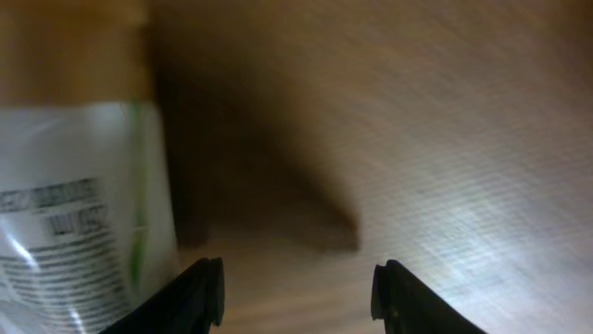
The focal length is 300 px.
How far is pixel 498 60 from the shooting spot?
9.5 centimetres

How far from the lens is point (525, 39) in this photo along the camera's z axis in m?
0.09

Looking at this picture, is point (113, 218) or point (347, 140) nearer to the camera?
point (113, 218)

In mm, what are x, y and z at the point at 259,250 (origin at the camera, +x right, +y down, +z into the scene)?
(-12, 31, 109)

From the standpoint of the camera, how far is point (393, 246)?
11.0cm

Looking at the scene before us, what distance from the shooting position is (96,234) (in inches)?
2.73

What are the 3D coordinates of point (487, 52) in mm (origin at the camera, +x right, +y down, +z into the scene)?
(61, -36, 94)

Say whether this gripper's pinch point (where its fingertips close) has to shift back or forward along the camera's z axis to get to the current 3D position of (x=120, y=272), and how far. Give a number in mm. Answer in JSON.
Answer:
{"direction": "back", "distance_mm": 22}

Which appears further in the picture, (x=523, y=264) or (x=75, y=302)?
(x=523, y=264)

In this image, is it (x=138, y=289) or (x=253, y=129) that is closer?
(x=138, y=289)

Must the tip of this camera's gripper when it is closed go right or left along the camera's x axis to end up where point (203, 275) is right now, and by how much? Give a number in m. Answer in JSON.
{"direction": "left", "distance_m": 0.025}

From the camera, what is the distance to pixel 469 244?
0.11 m

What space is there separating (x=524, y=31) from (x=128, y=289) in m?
0.14

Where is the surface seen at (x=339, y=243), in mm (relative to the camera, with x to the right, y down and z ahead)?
(17, 28, 109)

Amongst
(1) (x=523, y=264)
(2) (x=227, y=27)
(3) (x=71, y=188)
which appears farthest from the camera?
(1) (x=523, y=264)

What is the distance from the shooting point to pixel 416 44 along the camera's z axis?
93mm

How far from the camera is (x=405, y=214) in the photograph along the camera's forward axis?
107 millimetres

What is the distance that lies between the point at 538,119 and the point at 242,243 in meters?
0.11

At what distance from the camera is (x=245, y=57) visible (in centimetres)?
9.4

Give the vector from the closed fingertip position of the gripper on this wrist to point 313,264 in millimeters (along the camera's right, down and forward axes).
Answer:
(7, 2, 16)

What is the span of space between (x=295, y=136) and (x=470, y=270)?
83 mm

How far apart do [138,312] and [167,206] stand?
1.20 inches

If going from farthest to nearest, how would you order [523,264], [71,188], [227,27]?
[523,264], [227,27], [71,188]

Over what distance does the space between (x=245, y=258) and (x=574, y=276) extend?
0.13 metres

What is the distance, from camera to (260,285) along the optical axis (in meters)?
0.11

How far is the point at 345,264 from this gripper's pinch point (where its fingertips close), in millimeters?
25

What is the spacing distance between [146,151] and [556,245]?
14.4 cm
